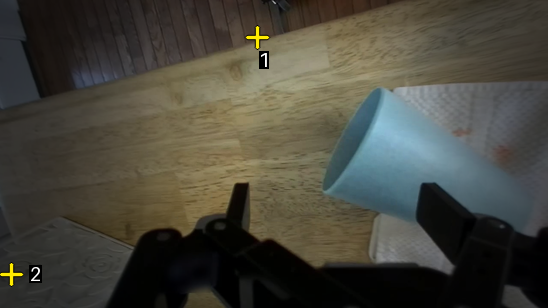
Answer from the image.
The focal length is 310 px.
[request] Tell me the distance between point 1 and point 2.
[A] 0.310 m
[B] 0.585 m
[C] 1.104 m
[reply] C
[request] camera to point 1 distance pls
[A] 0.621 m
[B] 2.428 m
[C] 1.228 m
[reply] C
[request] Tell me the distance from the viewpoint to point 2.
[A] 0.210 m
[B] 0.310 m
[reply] B
